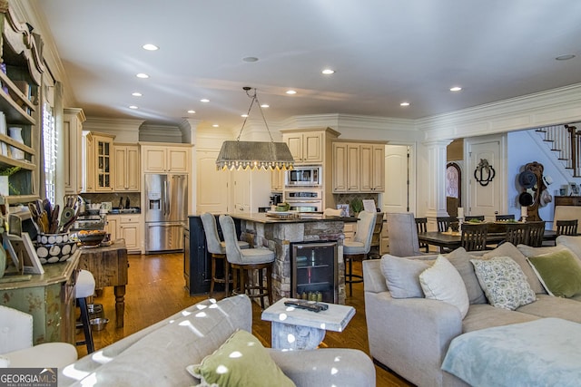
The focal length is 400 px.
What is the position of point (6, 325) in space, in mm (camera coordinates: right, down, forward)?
(-1120, 523, 1583)

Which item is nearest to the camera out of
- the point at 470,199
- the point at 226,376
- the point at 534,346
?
the point at 226,376

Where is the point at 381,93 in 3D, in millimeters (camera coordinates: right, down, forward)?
(1329, -1454, 5840)

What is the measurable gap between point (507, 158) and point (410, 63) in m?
4.58

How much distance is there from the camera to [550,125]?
19.2 ft

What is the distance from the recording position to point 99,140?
7543 millimetres

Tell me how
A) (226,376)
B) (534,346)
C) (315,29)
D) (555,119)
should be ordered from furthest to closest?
(555,119) → (315,29) → (534,346) → (226,376)

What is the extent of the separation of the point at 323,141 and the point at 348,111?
0.73 metres

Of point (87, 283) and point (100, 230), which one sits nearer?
point (87, 283)

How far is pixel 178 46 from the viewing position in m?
3.95

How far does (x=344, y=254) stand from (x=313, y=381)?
122 inches

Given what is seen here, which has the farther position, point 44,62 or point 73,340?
point 44,62

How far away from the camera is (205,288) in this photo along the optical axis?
501cm

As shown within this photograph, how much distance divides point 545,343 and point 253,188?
645 centimetres

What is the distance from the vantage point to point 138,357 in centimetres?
108

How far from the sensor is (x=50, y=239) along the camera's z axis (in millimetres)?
2199

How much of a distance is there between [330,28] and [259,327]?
9.18 feet

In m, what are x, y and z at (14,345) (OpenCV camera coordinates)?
(-1.10, 0.61, 1.59)

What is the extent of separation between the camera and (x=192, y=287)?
4.95m

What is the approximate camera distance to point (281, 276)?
4180 millimetres

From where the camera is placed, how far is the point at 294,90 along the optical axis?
5590 millimetres

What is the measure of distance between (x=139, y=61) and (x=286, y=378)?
4.00 m

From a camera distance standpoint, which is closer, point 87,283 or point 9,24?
point 9,24
